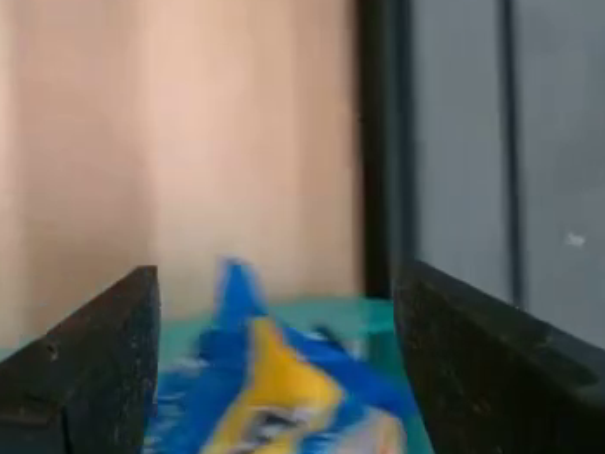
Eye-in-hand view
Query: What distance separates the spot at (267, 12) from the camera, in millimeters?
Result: 226 mm.
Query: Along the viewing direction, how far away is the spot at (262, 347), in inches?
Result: 6.4 in.
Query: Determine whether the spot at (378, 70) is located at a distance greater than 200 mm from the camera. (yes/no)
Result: Yes.
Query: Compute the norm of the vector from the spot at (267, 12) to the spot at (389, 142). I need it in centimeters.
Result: 7.7 cm.
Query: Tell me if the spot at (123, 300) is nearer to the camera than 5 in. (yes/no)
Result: Yes.
